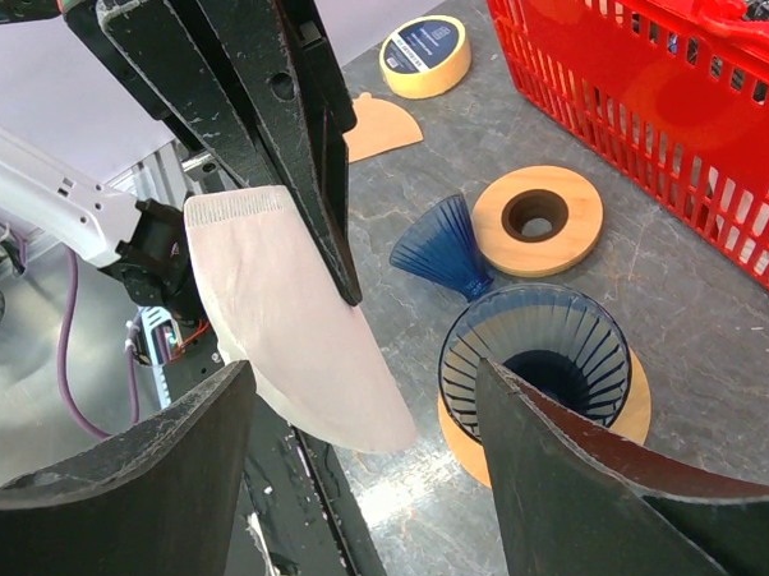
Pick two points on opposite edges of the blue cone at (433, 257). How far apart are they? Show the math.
Actual size ≈ 7.1 cm
Edges: (402, 269), (475, 243)
Apparent size = √((475 - 402)² + (269 - 243)²) = 77 px
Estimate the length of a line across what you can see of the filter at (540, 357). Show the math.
Actual size ≈ 9.6 cm
Edges: (439, 370), (628, 347)
Apparent size = √((628 - 439)² + (370 - 347)²) = 190 px
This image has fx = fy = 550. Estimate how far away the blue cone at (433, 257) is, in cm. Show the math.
Depth = focal length · actual size / apparent size = 550 · 7.1 / 77 = 50.7 cm
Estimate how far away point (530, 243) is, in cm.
50.7
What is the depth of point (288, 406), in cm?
17.7
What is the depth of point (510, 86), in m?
0.638
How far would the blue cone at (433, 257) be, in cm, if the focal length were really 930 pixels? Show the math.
Depth = focal length · actual size / apparent size = 930 · 7.1 / 77 = 85.8 cm
